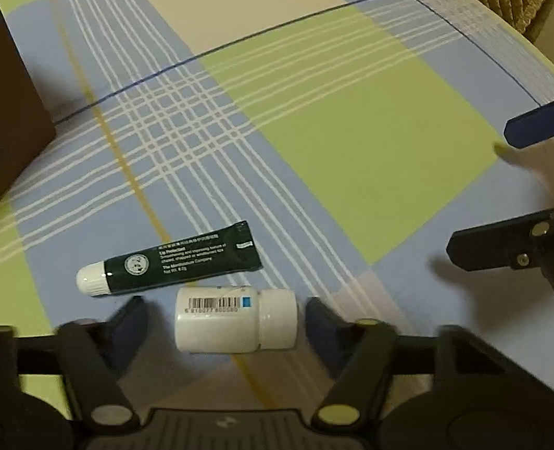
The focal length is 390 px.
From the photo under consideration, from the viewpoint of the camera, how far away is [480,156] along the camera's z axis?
9.03 inches

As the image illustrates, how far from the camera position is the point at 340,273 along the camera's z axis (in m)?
0.186

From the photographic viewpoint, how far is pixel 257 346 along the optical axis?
0.483 ft

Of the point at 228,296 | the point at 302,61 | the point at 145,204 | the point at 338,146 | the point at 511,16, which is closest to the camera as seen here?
the point at 228,296

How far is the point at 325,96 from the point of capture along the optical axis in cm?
23.7

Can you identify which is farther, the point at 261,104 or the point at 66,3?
the point at 66,3

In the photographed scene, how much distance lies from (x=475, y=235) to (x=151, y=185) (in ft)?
0.519

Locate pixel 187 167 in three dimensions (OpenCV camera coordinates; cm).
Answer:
(-4.8, -3.1, 20.4)

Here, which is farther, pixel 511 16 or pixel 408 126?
pixel 511 16

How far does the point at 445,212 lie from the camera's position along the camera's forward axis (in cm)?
20.7

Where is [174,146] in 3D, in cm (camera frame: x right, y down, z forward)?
(-5.7, -4.4, 20.9)

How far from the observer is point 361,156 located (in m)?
0.218

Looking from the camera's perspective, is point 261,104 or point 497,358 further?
point 261,104

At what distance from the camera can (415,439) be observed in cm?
5.5

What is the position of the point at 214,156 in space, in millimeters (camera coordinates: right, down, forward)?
(-34, -37, 209)

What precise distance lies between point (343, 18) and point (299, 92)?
0.336 feet

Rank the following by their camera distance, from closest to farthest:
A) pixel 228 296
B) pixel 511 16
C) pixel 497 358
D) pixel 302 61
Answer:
1. pixel 497 358
2. pixel 228 296
3. pixel 302 61
4. pixel 511 16

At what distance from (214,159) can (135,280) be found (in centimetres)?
8.2

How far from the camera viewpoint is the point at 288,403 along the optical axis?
157 mm

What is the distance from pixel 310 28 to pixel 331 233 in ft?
0.553

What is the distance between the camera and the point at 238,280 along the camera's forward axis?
179 millimetres

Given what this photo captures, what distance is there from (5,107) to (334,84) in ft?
0.651

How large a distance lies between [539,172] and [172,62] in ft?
0.882
